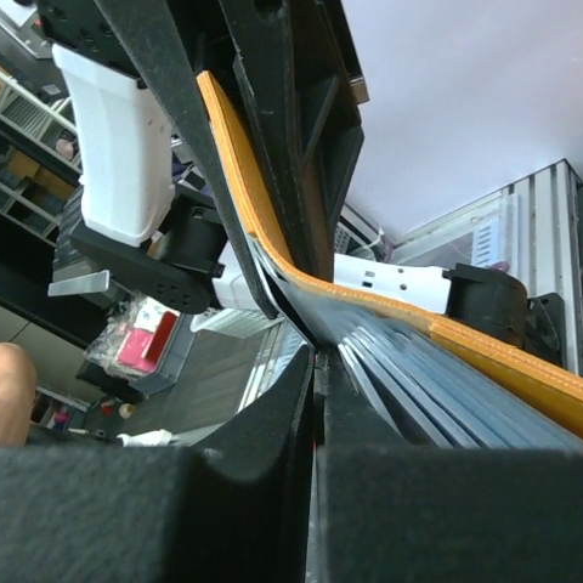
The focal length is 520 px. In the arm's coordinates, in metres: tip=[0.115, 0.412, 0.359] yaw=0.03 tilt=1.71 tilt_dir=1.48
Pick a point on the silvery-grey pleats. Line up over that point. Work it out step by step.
Silvery-grey pleats: at (464, 402)
Spot straight below the gripper: right of the picture
Offset right in the picture ≈ 0.042 m (as if seen from straight overhead; perspective puts the point's pixel left of the landing spot)
Offset up in the picture ≈ -0.040 m
Picture right, in the arm's axes = (cos(yaw), sin(yaw)) = (cos(0.03), sin(0.03)) = (1.000, 0.030)
Picture up, in the arm's axes = (-sin(yaw), cos(yaw)) = (-0.030, 1.000)
Move = offset right · picture right + offset up · picture up = 0.042 · (1.000, 0.030) + (-0.040) · (-0.030, 1.000) = (0.043, -0.039) m
New position = tip + move = (0.115, 0.412) + (0.043, -0.039) = (0.158, 0.373) m
Distance to move = √(0.043² + (-0.039)²) = 0.058 m
Lined up before moving (within 0.02 m)? 0.058 ≥ 0.02, so no
